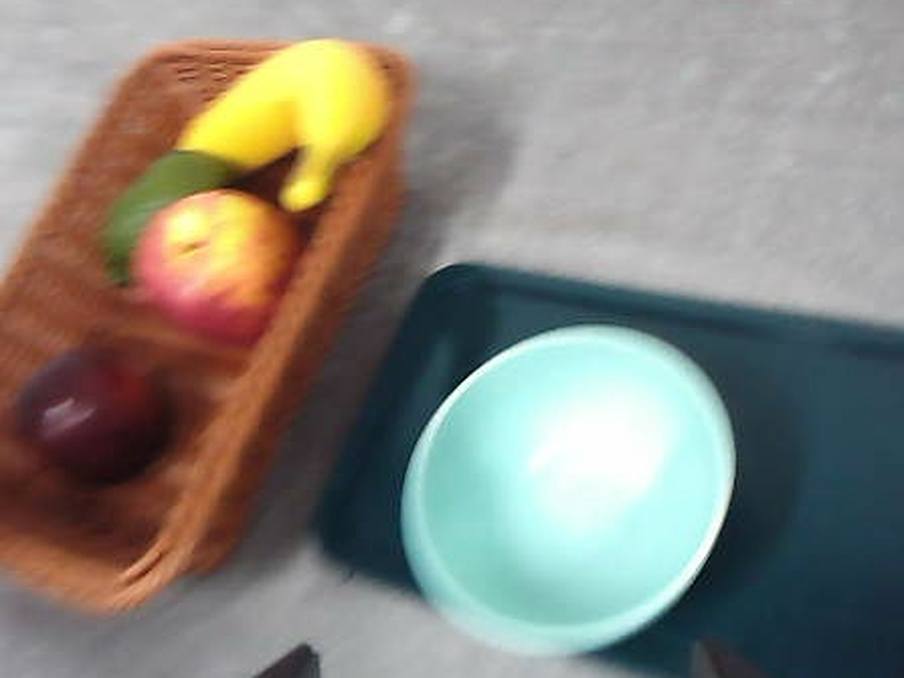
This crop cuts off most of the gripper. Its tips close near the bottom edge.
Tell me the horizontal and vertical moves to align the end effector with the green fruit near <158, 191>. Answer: left by 170 mm, then up by 29 mm
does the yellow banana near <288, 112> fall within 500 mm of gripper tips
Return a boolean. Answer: true
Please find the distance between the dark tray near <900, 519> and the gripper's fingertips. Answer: 263 mm
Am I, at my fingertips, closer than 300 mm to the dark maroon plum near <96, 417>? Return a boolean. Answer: false
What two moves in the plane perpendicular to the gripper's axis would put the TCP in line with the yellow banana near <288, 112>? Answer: left by 103 mm, then up by 66 mm
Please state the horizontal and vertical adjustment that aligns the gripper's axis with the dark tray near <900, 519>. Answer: right by 148 mm, then down by 74 mm
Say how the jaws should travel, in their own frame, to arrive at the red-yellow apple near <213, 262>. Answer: left by 132 mm, then up by 3 mm, then forward by 318 mm
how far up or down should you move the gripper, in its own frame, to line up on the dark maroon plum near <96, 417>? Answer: down by 66 mm
